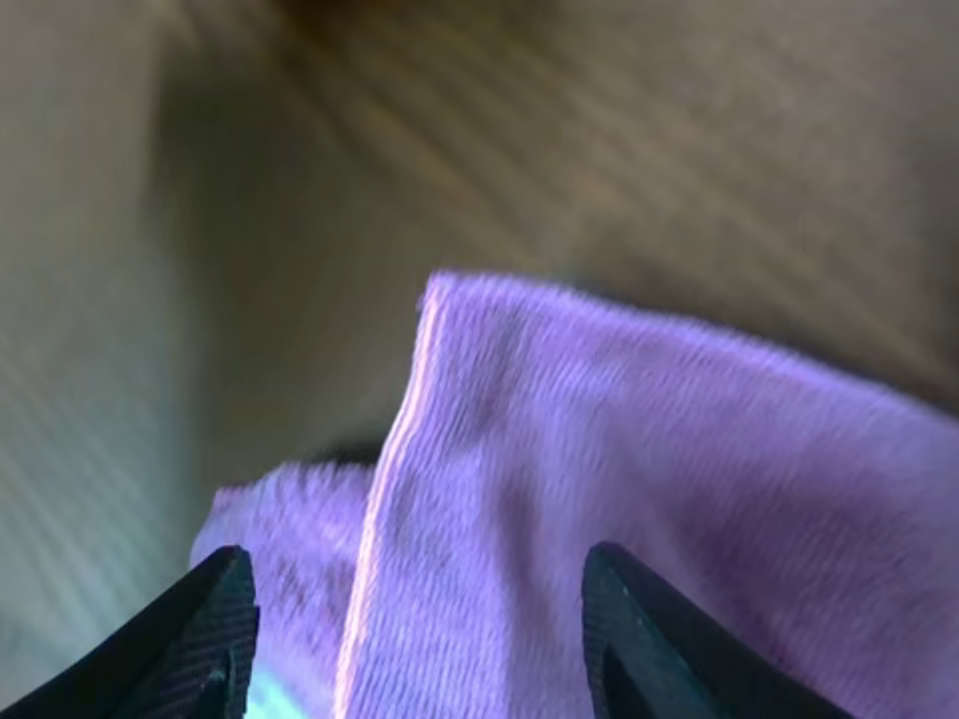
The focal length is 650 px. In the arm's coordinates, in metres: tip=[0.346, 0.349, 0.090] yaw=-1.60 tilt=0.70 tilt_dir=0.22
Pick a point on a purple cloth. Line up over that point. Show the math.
Purple cloth: pixel (604, 422)
Going straight down, the gripper lands at: (473, 562)
Gap right in the picture ≈ 0.037 m
Gap up in the picture ≈ 0.038 m
Picture right, in the arm's axes = (cos(yaw), sin(yaw)) = (cos(-1.60), sin(-1.60)) = (-0.029, -1.000)
Picture up, in the arm's axes = (-sin(yaw), cos(yaw)) = (1.000, -0.029)
Move = gap right * picture right + gap up * picture up = 0.037 * (-0.029, -1.000) + 0.038 * (1.000, -0.029) = (0.037, -0.038) m
New position = tip + move = (0.346, 0.349) + (0.037, -0.038) = (0.383, 0.311) m
Distance to move = sqrt(0.037^2 + (-0.038)^2) = 0.053 m
Lined up before moving (within 0.02 m)? 0.053 >= 0.02, so no
